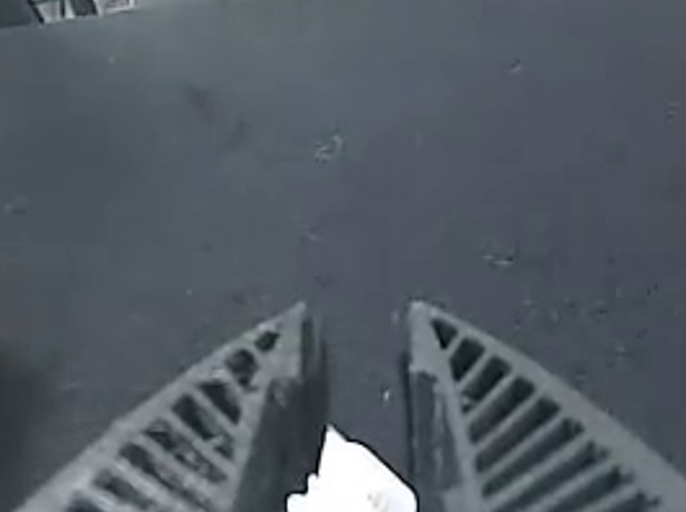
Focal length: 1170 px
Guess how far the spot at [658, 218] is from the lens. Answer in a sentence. Its depth is about 12.4 in.
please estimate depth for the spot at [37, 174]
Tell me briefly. Looks like 15.0 in.
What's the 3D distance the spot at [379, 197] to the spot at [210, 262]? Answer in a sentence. My estimate is 2.0 in.
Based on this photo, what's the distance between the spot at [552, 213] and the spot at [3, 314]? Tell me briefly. approx 6.1 in
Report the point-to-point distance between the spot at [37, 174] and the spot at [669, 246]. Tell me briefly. Just about 7.8 in.
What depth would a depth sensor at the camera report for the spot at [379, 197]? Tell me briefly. Roughly 13.5 in from the viewpoint.
